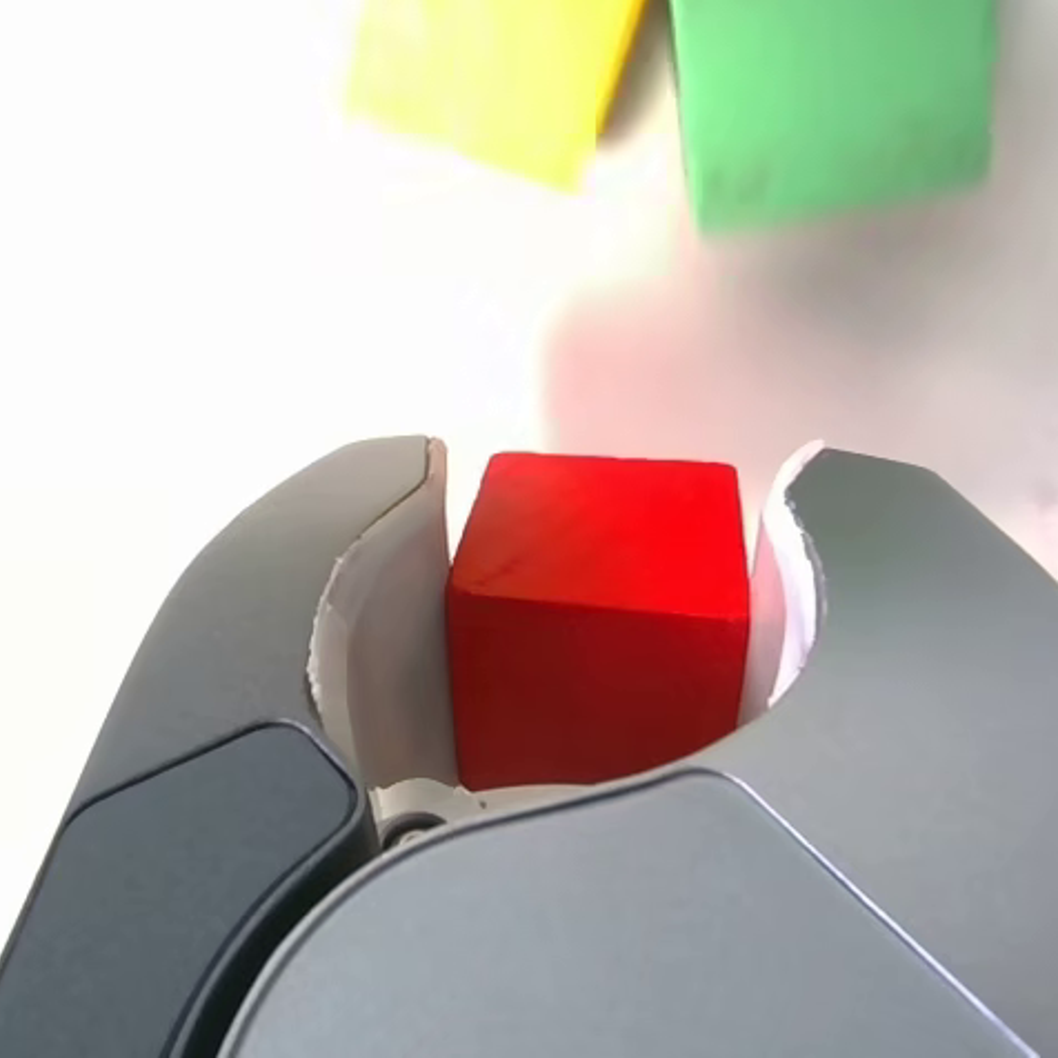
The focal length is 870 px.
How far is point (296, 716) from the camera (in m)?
0.074
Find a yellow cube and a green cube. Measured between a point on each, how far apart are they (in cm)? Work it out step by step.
Yellow cube: at (494, 74), depth ≈ 12.7 cm
Green cube: at (825, 101), depth ≈ 11.9 cm
Offset across the image ≈ 4.6 cm
Depth offset = 12.7 − 11.9 = 0.8 cm
Distance = √(offset across the image² + depth offset²) = √(4.6² + 0.8²) = 4.7 cm
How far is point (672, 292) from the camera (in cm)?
17.7
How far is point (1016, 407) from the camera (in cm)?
17.8
